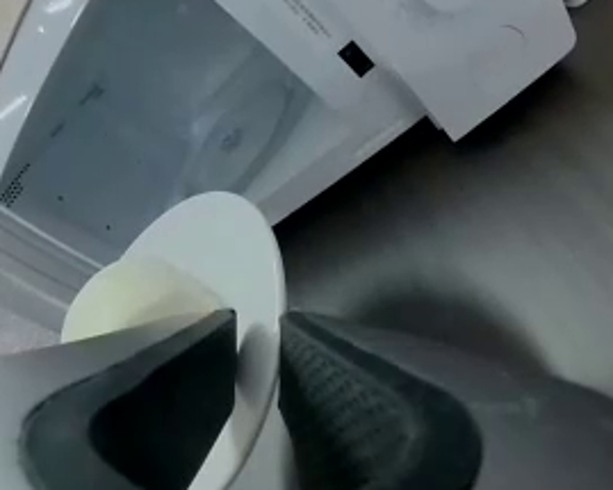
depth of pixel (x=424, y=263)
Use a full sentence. In camera coordinates, pixel (x=424, y=263) has a depth of 20 centimeters.
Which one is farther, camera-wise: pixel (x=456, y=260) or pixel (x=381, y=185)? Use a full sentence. Of pixel (x=456, y=260) and pixel (x=381, y=185), the more remote from the camera is pixel (x=381, y=185).
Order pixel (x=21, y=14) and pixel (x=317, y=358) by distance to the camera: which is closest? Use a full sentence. Depth-wise, of pixel (x=21, y=14) and pixel (x=317, y=358), the nearer is pixel (x=317, y=358).
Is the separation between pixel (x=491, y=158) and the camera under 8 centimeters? Nope.
